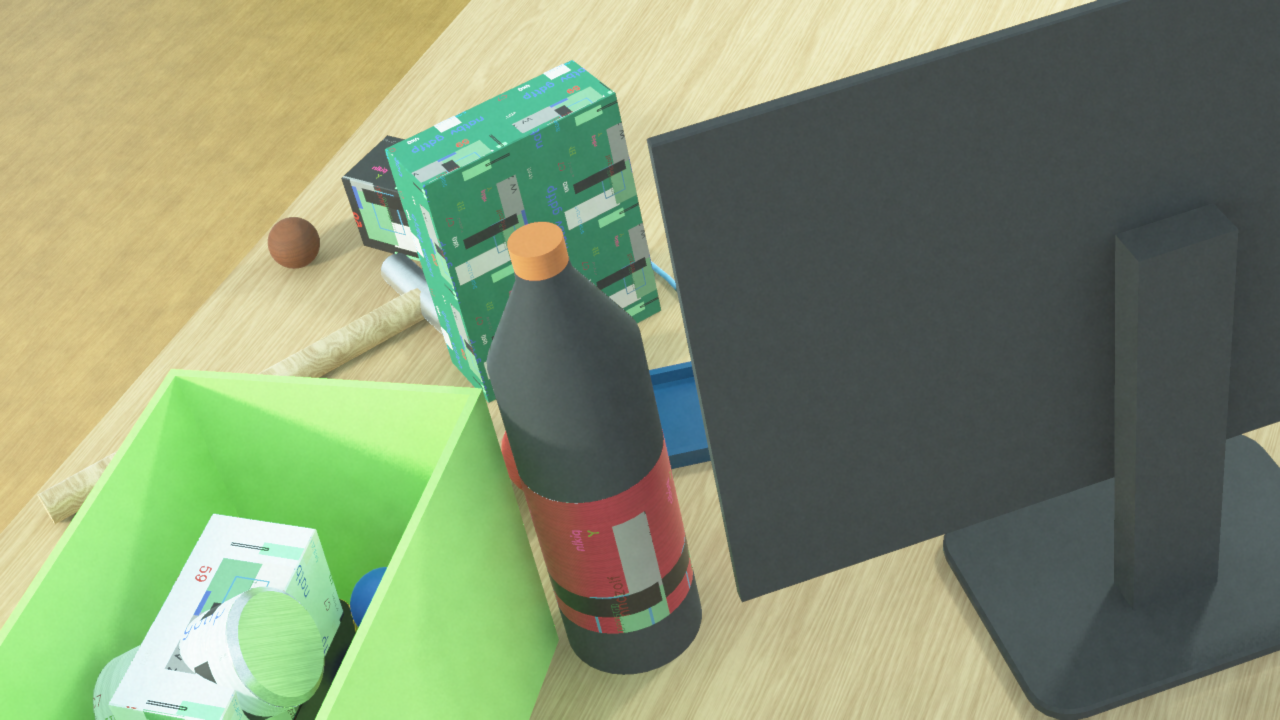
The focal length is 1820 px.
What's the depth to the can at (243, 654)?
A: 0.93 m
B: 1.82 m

A: 0.93 m

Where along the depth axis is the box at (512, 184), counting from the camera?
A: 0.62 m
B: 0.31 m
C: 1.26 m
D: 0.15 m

C: 1.26 m

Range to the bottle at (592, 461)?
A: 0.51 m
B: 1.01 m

B: 1.01 m

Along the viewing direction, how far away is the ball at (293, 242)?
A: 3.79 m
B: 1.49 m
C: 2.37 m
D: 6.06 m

B: 1.49 m

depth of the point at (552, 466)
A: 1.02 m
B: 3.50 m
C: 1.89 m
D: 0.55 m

A: 1.02 m

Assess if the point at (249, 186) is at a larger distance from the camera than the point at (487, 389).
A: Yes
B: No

A: Yes

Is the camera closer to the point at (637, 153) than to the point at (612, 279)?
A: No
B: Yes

A: No

